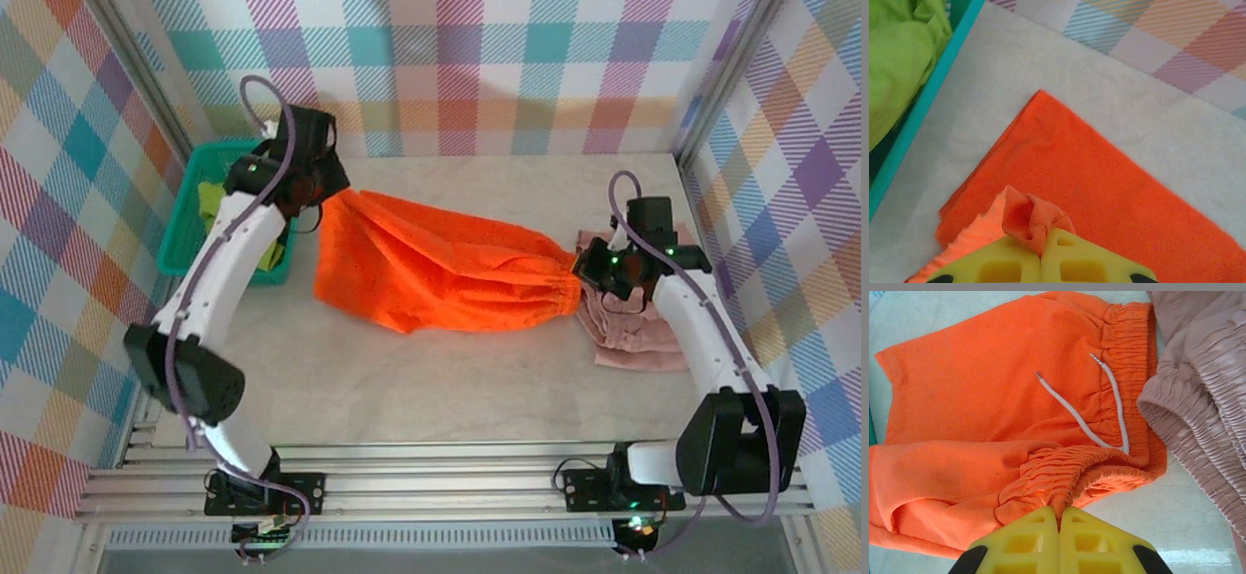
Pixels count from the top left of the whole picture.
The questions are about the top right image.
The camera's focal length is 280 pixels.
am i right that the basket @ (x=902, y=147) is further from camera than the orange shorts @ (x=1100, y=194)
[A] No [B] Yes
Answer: A
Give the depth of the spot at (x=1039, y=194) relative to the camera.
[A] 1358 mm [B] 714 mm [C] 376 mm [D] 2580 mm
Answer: C
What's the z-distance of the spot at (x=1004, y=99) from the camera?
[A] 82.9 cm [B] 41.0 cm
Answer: B
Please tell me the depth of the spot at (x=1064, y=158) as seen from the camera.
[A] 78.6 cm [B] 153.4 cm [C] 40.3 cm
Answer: C
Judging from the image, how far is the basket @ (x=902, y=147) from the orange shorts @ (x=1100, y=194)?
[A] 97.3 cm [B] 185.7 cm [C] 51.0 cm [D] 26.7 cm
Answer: D
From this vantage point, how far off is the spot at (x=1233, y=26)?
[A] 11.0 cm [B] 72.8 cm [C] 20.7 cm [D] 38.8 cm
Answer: D
